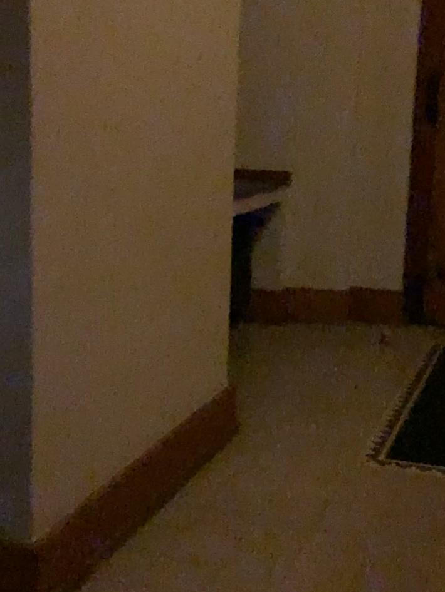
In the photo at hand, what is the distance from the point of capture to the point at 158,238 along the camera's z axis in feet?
11.0

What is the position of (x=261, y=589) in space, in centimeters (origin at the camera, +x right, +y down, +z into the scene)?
(11, 84, 287)

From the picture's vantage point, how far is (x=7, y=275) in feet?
8.49

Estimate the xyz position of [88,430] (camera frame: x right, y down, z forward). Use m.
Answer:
(-0.39, 0.39, 2.96)

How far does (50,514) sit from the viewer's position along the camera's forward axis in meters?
2.87

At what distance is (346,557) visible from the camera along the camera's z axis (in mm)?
3090

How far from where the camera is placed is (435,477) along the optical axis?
3.75 metres

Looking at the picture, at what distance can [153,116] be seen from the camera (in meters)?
3.21

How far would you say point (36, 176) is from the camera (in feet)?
8.53

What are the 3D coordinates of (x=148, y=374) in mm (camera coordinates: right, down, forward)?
(-246, 262, 3374)

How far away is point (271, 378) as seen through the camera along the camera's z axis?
491 cm

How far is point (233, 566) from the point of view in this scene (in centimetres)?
302
